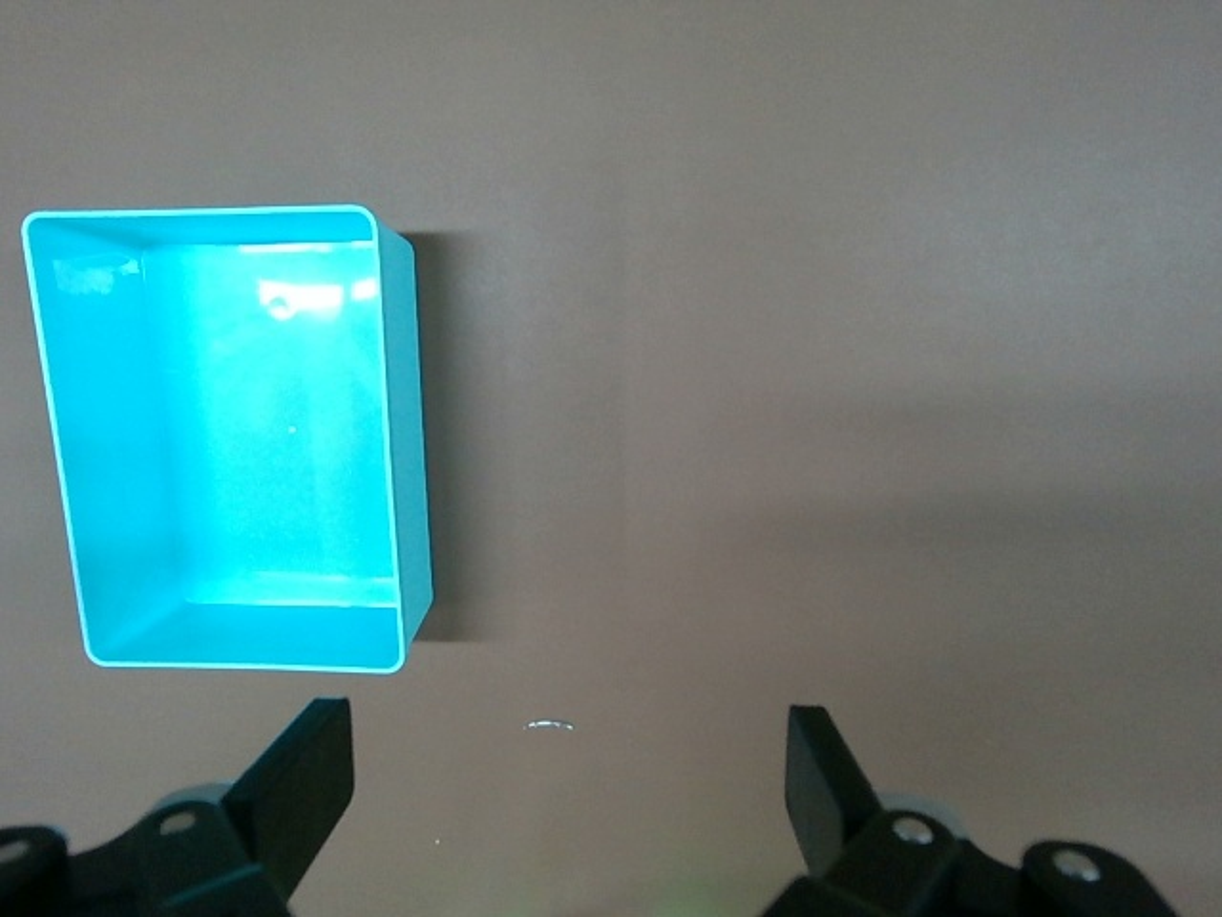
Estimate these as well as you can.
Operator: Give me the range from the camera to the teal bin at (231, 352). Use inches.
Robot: 23.4
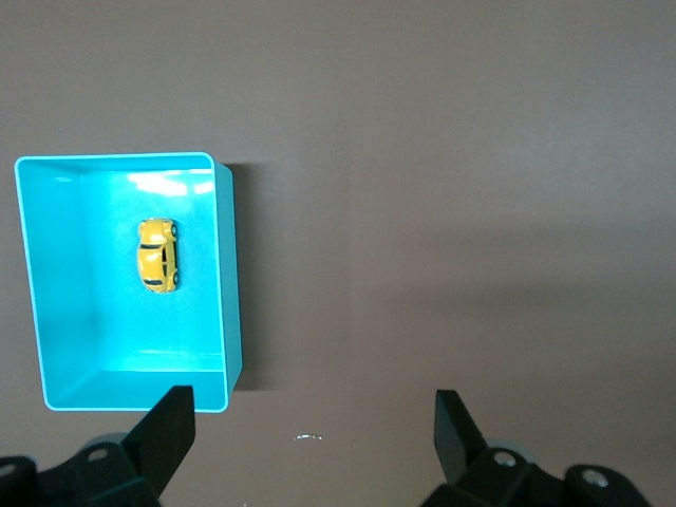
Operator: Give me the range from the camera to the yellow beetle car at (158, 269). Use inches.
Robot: 22.1
